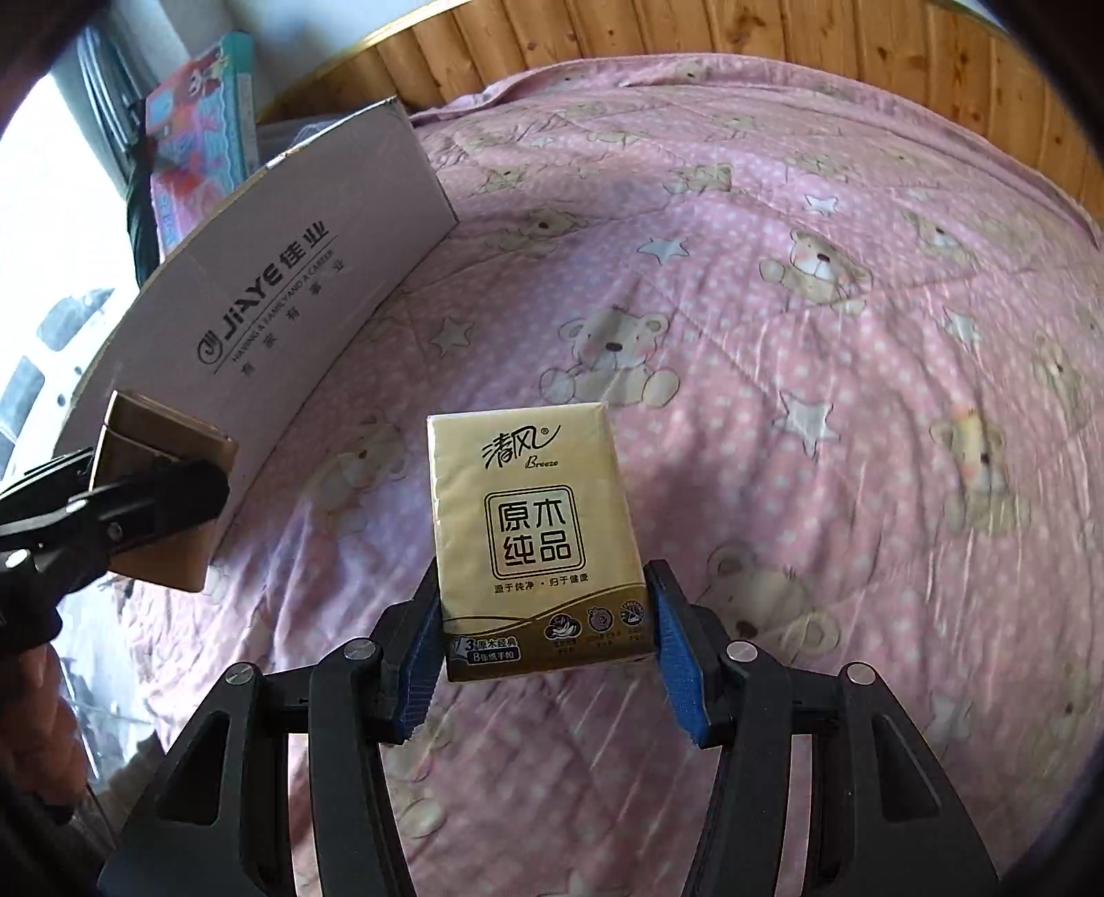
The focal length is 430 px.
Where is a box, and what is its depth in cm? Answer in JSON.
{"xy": [538, 559], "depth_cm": 10.1}
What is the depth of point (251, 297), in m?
0.180
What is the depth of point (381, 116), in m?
0.197
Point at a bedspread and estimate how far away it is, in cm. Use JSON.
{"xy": [833, 316], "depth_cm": 15.9}
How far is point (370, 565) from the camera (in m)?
0.163
